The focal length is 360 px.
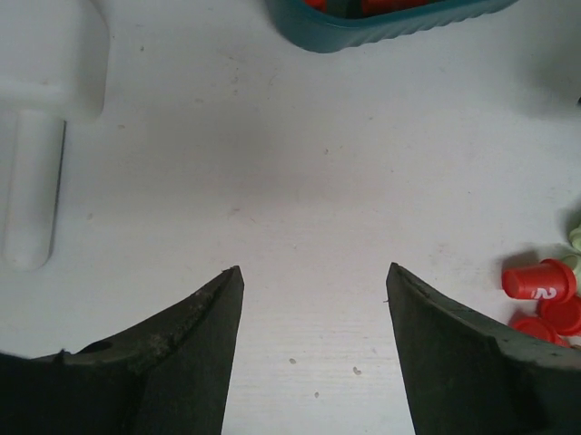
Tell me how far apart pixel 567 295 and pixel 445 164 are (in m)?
0.140

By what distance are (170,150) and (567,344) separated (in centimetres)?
36.3

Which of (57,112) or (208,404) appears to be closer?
(208,404)

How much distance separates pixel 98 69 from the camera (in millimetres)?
232

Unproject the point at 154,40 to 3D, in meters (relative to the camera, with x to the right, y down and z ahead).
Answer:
(-0.097, -0.127, 0.250)

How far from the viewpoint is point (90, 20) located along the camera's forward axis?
0.217 meters

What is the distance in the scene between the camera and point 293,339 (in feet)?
0.891

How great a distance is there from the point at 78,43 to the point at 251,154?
12.4 centimetres

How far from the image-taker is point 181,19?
0.829ft

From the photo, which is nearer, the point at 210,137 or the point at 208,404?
the point at 208,404

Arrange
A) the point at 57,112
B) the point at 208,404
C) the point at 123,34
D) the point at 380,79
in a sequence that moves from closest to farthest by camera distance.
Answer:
1. the point at 208,404
2. the point at 57,112
3. the point at 123,34
4. the point at 380,79

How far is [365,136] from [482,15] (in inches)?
5.92

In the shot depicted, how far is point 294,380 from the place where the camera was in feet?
0.893

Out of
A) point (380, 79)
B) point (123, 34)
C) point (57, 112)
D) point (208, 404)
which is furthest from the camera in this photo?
point (380, 79)

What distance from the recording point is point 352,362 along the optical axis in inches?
11.06

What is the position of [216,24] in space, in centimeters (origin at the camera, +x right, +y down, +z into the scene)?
(-5.5, -14.2, 25.7)

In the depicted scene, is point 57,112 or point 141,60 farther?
point 141,60

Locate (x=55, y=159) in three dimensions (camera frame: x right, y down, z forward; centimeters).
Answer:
(-15.5, -4.0, 23.1)

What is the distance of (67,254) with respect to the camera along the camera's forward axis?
241mm

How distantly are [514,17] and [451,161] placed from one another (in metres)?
0.140

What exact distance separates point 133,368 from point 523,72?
14.54 inches

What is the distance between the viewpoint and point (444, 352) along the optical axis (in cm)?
8.9

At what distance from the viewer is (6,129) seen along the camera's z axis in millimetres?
233
